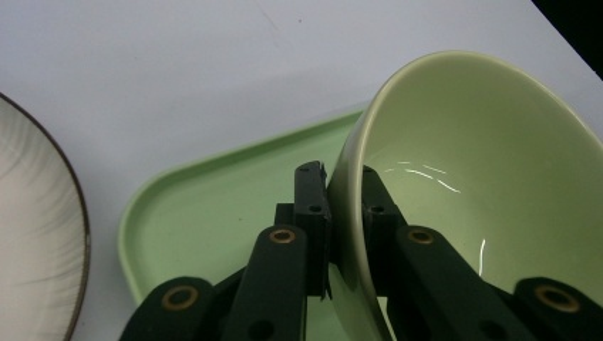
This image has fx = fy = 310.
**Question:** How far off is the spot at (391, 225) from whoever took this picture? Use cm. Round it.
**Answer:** Close to 7 cm.

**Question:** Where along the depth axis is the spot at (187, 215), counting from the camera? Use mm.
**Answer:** Roughly 155 mm.

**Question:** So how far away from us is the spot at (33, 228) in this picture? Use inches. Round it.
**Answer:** About 5 in.

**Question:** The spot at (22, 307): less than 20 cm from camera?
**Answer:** yep

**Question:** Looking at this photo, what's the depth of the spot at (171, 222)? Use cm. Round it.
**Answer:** Roughly 15 cm from the viewpoint.

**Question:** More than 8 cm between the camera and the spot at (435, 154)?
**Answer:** yep

